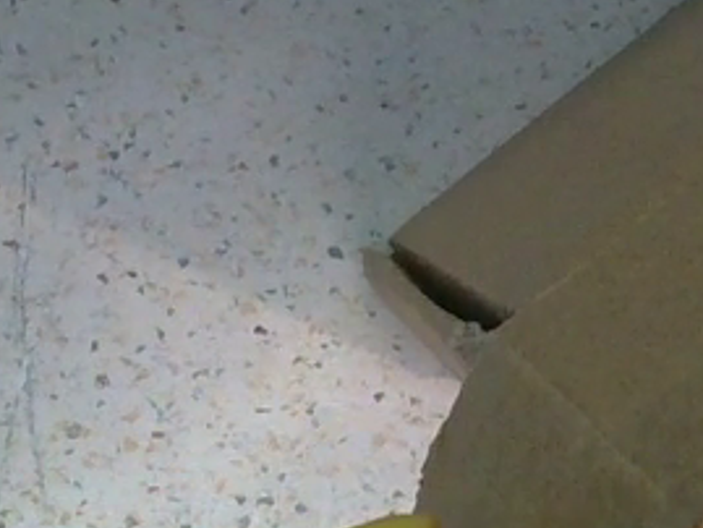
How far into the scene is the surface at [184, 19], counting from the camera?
About 26.7 centimetres from the camera.
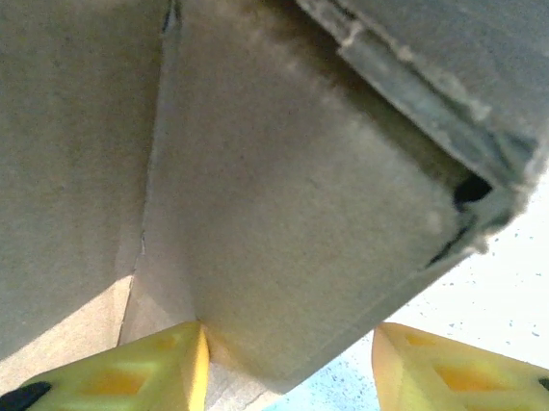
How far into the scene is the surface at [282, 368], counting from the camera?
About 8.5 centimetres from the camera.
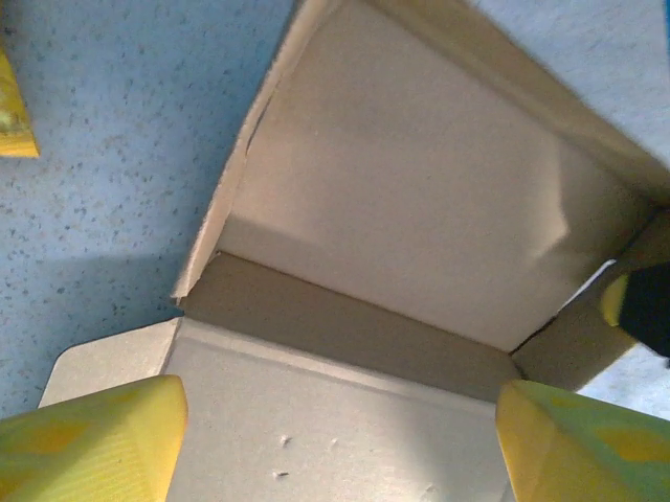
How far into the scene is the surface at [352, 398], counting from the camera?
About 23.8 centimetres from the camera.
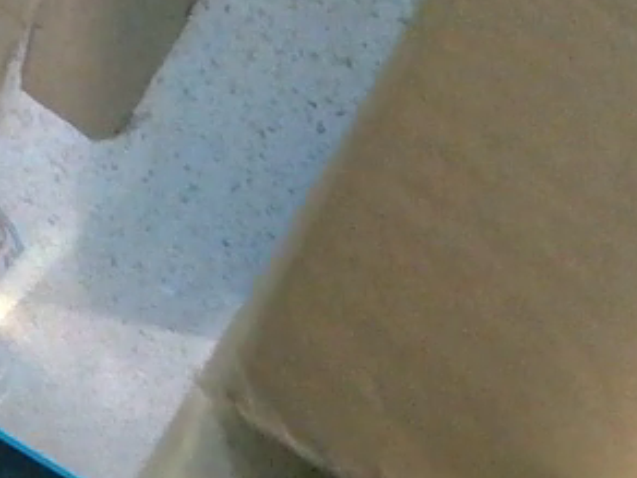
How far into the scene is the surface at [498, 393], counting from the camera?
About 8.9 centimetres from the camera.
